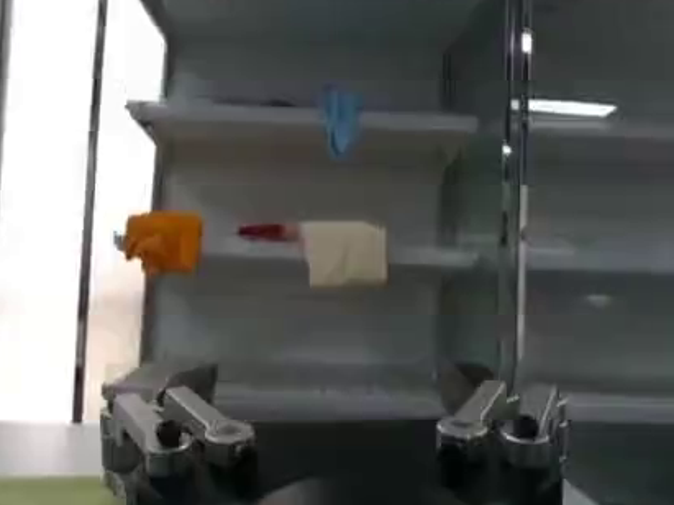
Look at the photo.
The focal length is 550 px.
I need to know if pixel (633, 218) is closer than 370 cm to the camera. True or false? True
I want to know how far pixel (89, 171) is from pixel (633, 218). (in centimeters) Around 139.4 cm, point to point.
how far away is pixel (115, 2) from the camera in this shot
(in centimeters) 130.3 cm from the camera.
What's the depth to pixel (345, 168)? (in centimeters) It's about 171.3 cm away.
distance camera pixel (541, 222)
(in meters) Depth: 1.472 m.
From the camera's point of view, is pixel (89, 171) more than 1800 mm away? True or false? False
